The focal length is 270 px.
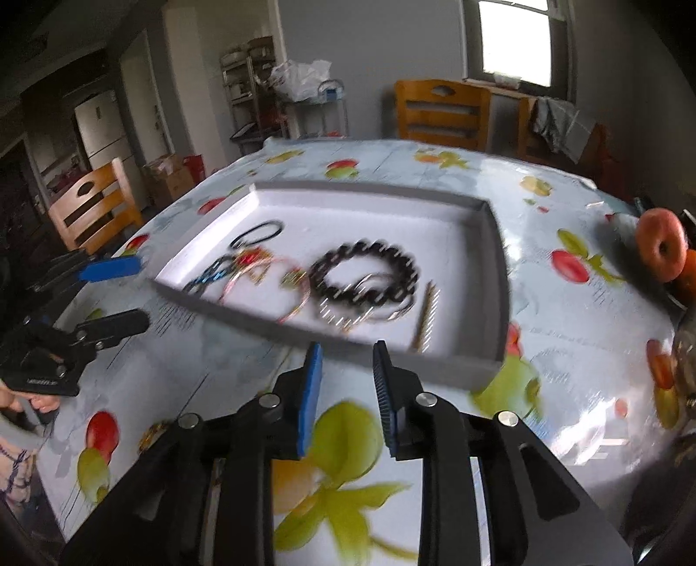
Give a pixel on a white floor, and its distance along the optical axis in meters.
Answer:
(496, 270), 0.184 meters

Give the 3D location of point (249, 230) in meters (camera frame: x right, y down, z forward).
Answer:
(-0.112, -0.065, 0.299)

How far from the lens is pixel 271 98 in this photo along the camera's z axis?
1999 millimetres

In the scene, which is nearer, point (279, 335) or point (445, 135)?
point (279, 335)

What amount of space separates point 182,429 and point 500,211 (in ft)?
1.19

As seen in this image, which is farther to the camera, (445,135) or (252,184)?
(445,135)

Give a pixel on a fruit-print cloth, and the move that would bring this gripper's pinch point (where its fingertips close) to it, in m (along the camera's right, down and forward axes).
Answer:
(566, 348), offset (0.169, 0.012, 0.020)

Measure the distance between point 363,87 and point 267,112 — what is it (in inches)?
57.53

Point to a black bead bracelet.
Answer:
(365, 274)

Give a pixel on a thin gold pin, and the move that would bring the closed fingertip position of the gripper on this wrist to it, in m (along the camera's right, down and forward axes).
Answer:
[426, 315], offset (0.058, -0.015, 0.057)

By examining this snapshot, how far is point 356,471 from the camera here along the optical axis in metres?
0.12

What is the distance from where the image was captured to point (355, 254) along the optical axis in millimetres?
239

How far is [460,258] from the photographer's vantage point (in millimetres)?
228

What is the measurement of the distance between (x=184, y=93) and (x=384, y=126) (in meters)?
1.77

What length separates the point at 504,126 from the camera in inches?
33.32

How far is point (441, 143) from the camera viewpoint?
1015 mm

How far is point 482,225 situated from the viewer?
240 millimetres

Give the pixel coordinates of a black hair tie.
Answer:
(256, 233)

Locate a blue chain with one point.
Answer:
(209,274)

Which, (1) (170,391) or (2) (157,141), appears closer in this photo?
(1) (170,391)

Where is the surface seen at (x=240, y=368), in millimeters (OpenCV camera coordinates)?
(-74, 59, 174)

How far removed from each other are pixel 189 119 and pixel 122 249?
2115 mm

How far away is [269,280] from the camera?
0.23m
